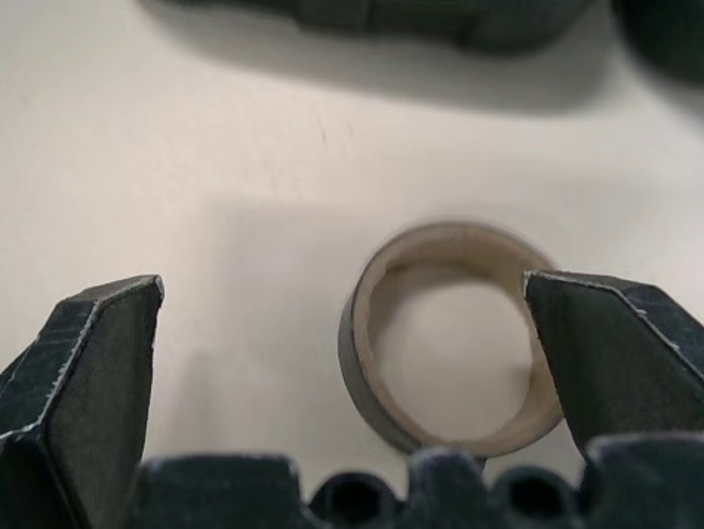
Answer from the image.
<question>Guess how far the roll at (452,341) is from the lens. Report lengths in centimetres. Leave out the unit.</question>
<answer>13.1</answer>
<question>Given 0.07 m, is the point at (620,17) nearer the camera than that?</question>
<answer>No</answer>
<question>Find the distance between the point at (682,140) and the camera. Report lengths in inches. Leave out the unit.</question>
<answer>6.3</answer>
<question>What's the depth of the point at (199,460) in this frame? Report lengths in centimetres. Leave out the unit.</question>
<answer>5.1</answer>
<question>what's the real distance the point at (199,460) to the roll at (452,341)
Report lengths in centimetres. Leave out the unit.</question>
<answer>8.8</answer>
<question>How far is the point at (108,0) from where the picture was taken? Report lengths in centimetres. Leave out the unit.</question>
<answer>14.5</answer>
